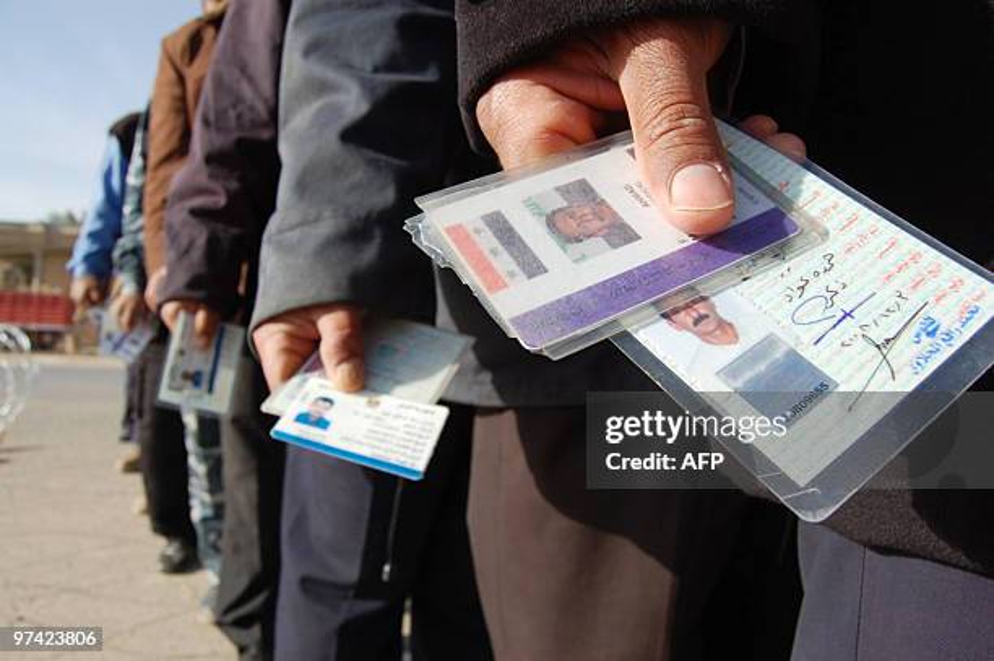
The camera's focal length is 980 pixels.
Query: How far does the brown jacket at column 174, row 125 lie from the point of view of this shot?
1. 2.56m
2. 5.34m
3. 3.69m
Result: 1. 2.56m
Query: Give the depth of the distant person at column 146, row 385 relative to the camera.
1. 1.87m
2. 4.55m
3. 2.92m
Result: 3. 2.92m
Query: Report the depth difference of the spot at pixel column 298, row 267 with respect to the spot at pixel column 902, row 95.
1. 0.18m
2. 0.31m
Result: 2. 0.31m
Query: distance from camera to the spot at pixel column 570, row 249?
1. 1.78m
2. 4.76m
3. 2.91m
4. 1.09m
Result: 4. 1.09m
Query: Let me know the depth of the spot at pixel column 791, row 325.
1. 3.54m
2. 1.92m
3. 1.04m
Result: 3. 1.04m
